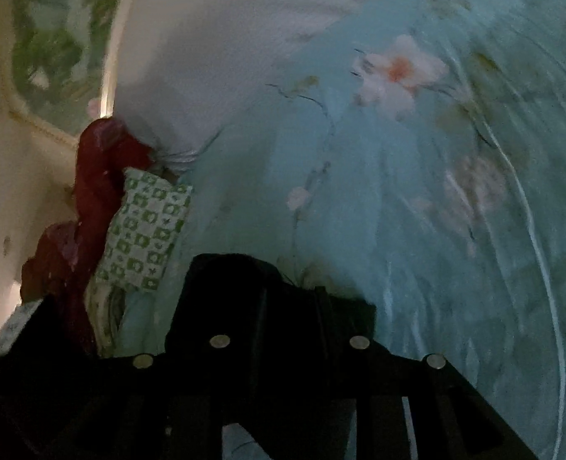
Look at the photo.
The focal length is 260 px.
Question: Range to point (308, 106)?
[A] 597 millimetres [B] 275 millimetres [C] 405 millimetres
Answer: B

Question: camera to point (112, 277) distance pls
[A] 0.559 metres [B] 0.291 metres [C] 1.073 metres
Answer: A

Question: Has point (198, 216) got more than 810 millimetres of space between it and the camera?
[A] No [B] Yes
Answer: A

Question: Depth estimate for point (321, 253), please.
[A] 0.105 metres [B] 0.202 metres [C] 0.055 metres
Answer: B

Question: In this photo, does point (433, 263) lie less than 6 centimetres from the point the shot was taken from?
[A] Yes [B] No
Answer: B

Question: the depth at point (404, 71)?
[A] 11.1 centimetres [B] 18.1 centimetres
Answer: B

